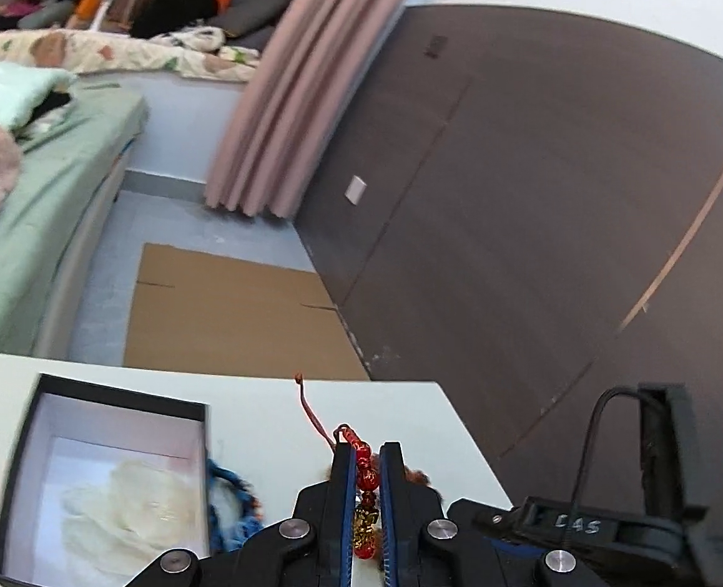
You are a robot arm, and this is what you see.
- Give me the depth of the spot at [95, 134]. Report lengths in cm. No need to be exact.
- Maybe 64 cm.
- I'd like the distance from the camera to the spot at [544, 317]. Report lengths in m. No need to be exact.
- 0.69 m.
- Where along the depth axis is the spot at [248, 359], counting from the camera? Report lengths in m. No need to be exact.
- Its depth is about 0.95 m.
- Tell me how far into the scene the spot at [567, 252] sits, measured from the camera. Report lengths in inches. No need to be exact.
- About 26 in from the camera.
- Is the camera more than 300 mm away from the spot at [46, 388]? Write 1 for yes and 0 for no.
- 0
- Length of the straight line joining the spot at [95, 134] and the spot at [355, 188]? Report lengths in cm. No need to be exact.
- About 92 cm apart.
